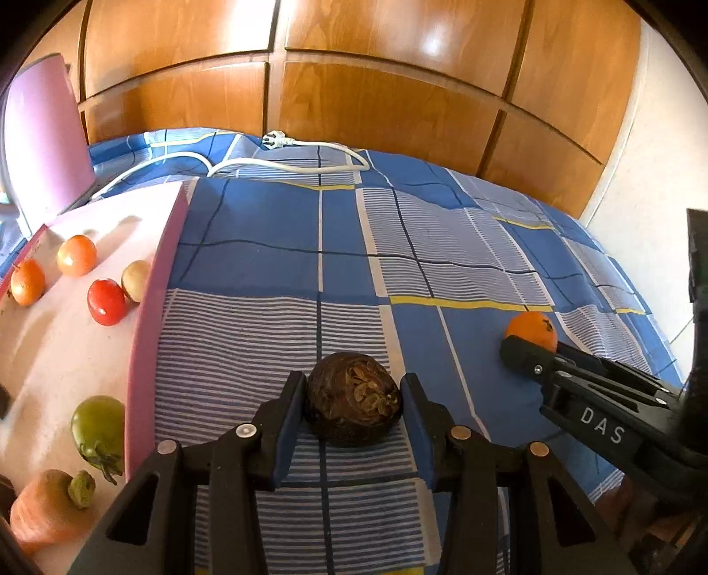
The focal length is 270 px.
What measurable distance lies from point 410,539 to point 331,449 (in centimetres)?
5.4

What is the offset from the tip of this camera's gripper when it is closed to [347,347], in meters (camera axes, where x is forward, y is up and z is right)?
(0.015, 0.014, -0.002)

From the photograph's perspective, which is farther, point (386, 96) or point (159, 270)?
point (386, 96)

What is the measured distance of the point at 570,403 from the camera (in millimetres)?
74

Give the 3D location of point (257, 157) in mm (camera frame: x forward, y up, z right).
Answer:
(310, 203, -127)

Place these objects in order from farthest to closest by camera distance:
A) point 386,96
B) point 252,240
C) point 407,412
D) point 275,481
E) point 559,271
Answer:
point 386,96
point 559,271
point 252,240
point 407,412
point 275,481

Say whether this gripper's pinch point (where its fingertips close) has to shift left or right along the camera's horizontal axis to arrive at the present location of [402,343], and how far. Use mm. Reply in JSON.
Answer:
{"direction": "right", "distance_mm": 29}

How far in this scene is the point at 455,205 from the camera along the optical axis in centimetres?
29.2

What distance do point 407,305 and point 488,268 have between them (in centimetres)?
10.7

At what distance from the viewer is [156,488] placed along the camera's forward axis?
48 millimetres

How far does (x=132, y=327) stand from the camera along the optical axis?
0.394 feet

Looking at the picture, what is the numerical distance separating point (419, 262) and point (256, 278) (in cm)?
12.5

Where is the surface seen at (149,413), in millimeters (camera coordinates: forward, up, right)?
(89, -46, -89)

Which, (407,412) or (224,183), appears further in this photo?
(224,183)

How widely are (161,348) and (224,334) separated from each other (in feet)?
0.124

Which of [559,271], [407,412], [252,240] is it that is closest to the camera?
[407,412]

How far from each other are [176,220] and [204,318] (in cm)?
9.0

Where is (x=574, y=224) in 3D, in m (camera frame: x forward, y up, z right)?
(0.413, 0.178, 0.474)

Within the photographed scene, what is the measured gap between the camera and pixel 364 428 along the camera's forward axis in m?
0.099

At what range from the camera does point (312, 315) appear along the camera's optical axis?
0.157 metres

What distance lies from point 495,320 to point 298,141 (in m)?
0.354

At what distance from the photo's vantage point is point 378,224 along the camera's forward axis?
0.239 metres

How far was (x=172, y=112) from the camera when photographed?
0.277m

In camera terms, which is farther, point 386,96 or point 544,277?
point 386,96

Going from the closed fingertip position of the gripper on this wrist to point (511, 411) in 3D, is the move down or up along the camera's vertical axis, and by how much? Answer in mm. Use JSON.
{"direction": "down", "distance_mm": 24}

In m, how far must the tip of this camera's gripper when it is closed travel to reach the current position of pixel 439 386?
0.048

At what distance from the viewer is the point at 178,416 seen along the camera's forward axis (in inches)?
3.91
